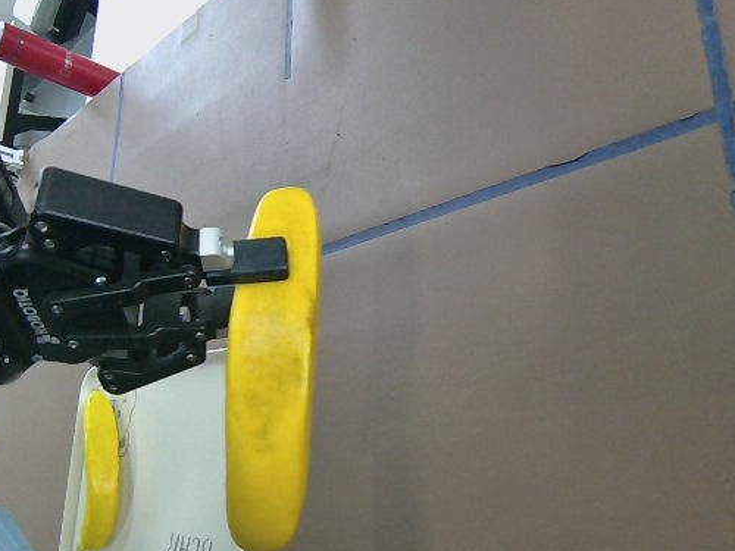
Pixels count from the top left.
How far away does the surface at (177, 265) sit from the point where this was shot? 12.4 in or so.
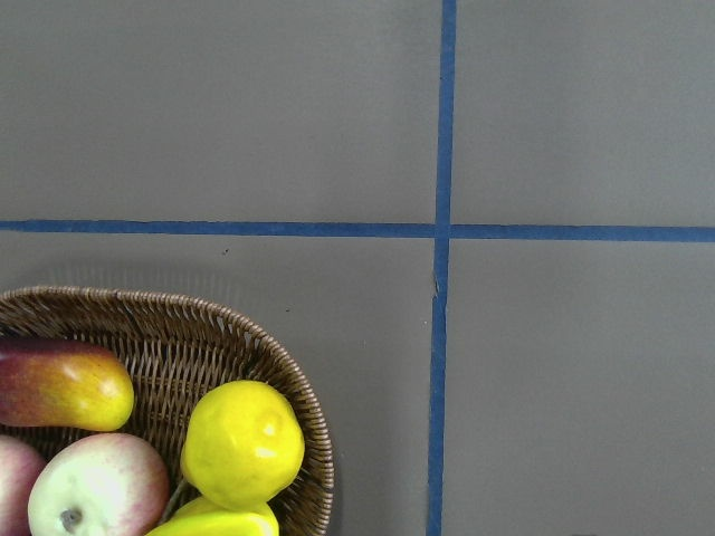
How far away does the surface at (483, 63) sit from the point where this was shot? 14.3 in or so.
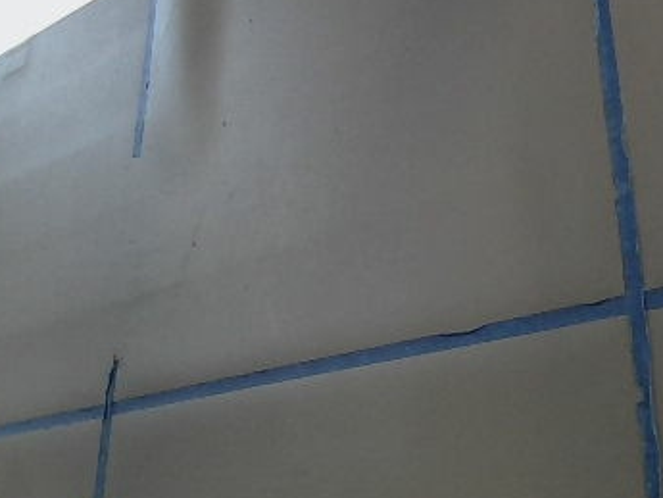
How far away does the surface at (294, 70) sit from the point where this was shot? 25.2 in or so.
